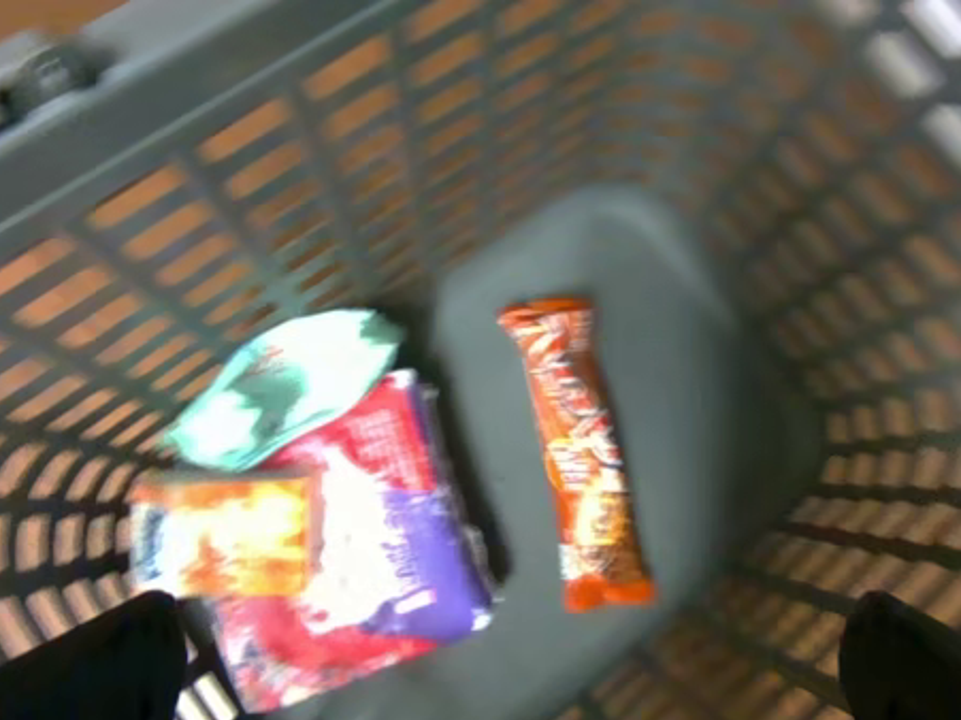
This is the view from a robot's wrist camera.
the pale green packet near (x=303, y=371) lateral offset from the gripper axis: left 10.3 cm
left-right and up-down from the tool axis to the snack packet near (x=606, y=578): right 5.1 cm / down 18.2 cm
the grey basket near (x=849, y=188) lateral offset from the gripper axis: right 15.0 cm
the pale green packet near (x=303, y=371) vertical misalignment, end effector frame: down 7.3 cm
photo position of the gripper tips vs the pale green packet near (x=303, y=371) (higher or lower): lower
